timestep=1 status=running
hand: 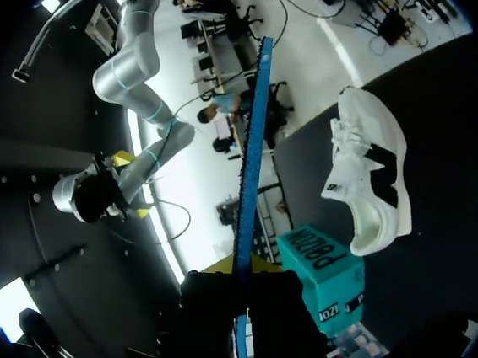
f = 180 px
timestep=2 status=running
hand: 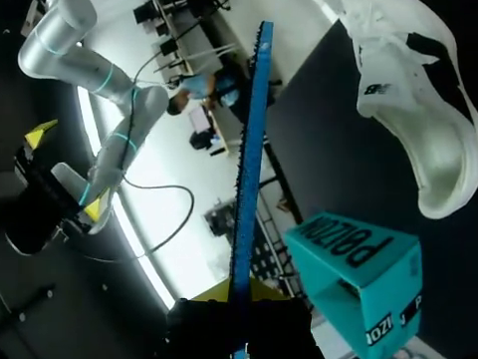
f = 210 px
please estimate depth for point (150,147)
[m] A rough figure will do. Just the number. 3.1
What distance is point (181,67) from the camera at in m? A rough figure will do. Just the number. 2.9
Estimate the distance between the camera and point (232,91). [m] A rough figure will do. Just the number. 2.0
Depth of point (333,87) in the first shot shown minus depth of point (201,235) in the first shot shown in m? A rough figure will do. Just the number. -2.1
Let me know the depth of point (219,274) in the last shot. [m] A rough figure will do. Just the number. 3.2
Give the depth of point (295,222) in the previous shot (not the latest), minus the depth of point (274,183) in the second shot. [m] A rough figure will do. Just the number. -2.3
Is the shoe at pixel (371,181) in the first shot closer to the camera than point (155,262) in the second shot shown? Yes.
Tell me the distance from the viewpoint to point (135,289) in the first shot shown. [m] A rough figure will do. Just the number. 2.4
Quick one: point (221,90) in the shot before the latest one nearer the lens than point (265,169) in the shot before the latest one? Yes.
